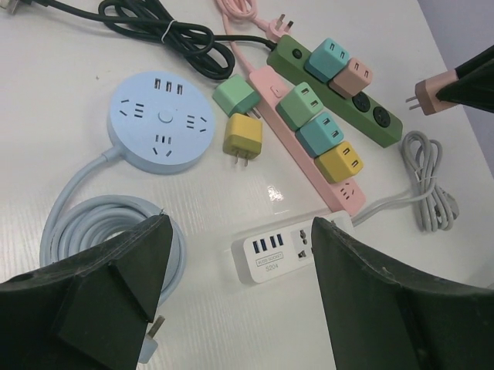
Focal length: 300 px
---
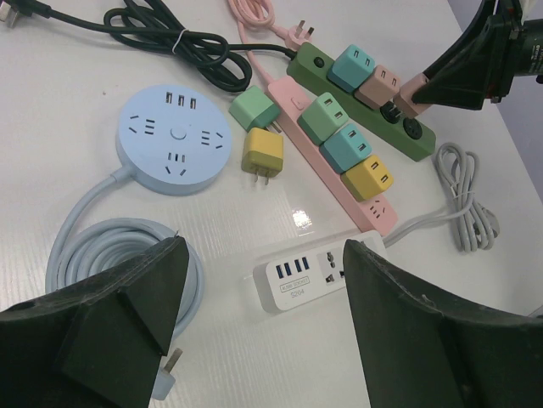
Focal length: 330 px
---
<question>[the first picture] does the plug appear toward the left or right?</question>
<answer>right</answer>
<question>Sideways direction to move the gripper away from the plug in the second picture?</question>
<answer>left</answer>
